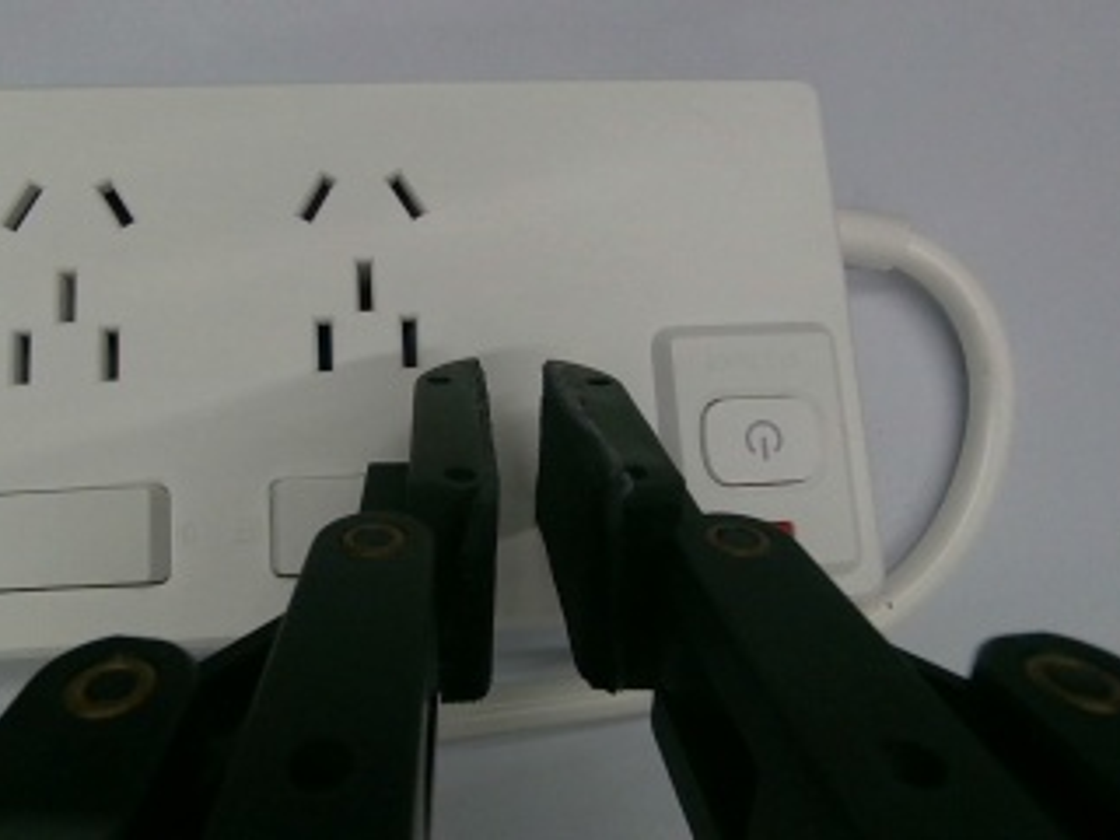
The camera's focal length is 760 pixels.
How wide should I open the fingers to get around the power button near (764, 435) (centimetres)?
2 cm
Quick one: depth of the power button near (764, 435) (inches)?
4 in
